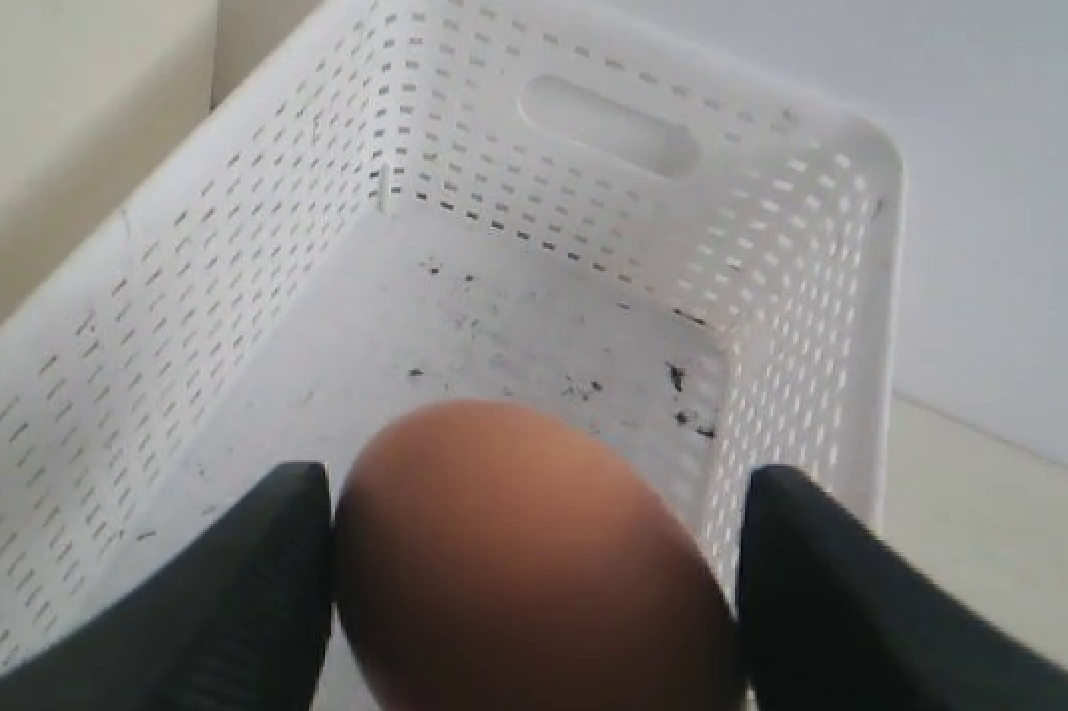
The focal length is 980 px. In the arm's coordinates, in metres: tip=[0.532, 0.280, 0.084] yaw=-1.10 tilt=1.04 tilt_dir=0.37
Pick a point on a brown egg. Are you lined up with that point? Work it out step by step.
Brown egg: at (533, 590)
Going straight down, the gripper lands at: (544, 538)
Gap right in the image ≈ -0.004 m
Gap up in the image ≈ -0.012 m
Image right, in the arm's axes = (cos(yaw), sin(yaw)) = (cos(-1.10), sin(-1.10)) = (0.454, -0.891)
Image up, in the arm's axes = (-sin(yaw), cos(yaw)) = (0.891, 0.454)
Move = gap right × image right + gap up × image up = -0.004 × (0.454, -0.891) + (-0.012) × (0.891, 0.454) = (-0.013, -0.002) m
Goal = tip + move = (0.532, 0.280) + (-0.013, -0.002) = (0.519, 0.278) m
Length of the move = √((-0.013)² + (-0.002)²) = 0.013 m
Lined up (within 0.02 m)? 0.013 < 0.02, so yes
